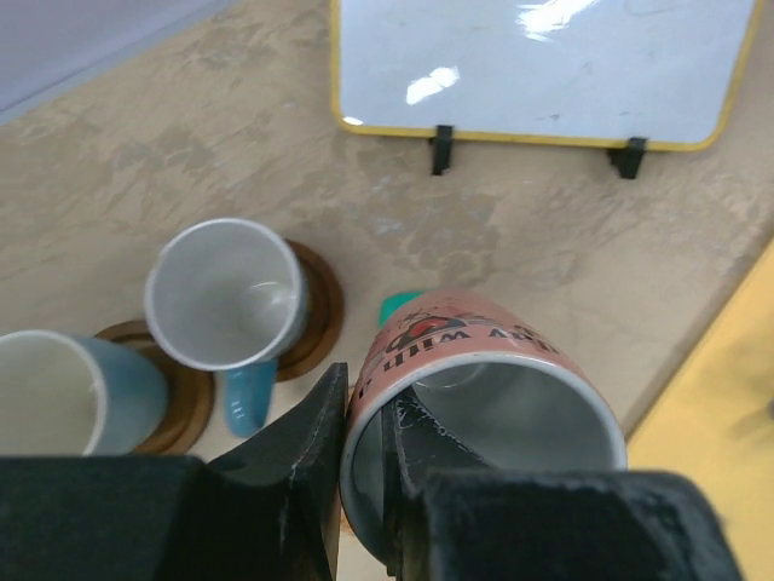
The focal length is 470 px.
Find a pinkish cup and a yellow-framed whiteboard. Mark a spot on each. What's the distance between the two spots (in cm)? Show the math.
Pinkish cup: pixel (485, 387), depth ≈ 17.7 cm
Yellow-framed whiteboard: pixel (544, 67), depth ≈ 33.9 cm
Gap in the image plane ≈ 21.4 cm
Depth gap = 33.9 - 17.7 = 16.2 cm
Distance = sqrt(gap in the image plane^2 + depth gap^2) = sqrt(21.4^2 + 16.2^2) = 26.8 cm
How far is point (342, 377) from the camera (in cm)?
13.1
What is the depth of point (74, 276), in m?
0.362
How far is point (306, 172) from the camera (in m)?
0.379
